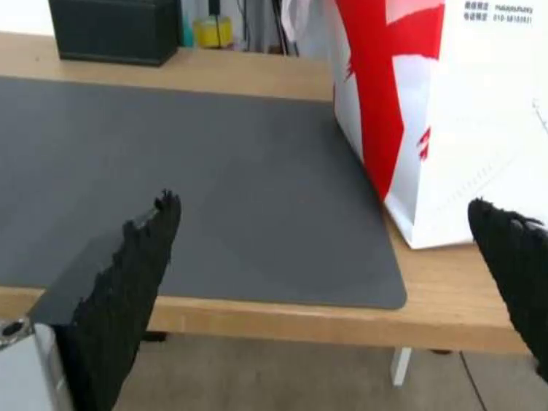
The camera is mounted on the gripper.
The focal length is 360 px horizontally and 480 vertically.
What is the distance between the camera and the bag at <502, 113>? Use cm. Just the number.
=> 27.9
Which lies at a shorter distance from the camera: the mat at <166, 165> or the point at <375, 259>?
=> point at <375, 259>
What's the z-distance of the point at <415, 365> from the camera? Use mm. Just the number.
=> 1348
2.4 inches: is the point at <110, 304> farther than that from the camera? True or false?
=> true
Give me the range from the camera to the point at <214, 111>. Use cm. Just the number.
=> 56.2
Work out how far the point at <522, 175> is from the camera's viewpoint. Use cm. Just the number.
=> 29.6
